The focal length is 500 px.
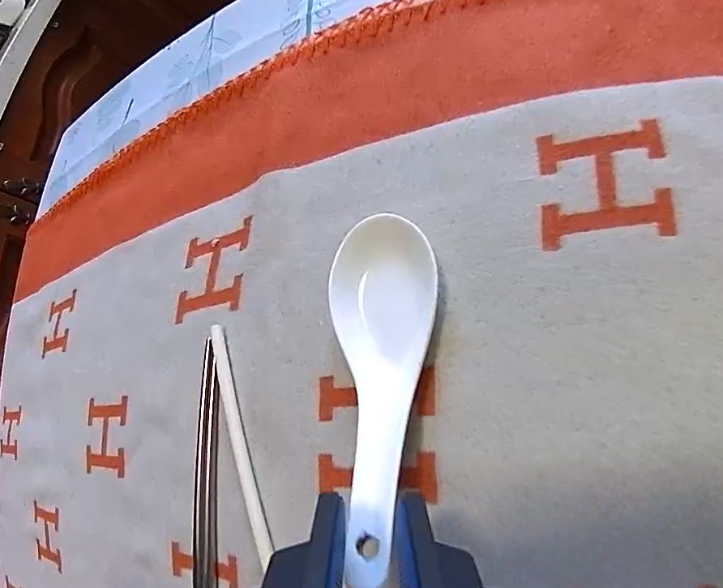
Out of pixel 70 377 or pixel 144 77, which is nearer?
pixel 70 377

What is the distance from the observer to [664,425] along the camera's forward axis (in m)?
0.118

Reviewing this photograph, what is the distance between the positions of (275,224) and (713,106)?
0.605ft

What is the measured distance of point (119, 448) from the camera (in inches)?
9.32

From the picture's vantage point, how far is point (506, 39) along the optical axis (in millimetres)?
187

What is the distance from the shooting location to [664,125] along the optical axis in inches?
5.63

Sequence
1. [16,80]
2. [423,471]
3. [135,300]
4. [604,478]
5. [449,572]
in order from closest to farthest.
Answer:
[449,572]
[604,478]
[423,471]
[135,300]
[16,80]

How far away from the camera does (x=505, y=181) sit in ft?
0.550

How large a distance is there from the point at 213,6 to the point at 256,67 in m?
0.600

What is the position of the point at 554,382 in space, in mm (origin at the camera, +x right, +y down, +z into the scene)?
(58, 25, 139)

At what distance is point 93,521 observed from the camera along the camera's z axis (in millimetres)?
235

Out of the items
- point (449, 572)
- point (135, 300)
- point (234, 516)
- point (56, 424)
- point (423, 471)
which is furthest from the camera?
point (56, 424)

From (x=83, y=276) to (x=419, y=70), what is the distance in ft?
0.841

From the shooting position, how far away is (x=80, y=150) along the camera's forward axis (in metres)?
0.404

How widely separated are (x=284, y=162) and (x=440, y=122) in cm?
7.7

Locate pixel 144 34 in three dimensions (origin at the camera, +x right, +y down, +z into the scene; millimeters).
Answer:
(-371, -469, 725)

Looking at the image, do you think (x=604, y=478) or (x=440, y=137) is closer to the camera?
(x=604, y=478)

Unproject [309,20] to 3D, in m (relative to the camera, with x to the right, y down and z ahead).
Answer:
(-0.031, -0.168, 0.268)

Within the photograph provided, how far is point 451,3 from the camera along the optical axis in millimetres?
208

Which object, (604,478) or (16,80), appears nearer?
(604,478)

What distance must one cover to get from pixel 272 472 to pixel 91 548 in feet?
0.512

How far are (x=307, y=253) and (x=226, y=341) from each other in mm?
54

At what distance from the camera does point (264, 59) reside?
27.5 cm
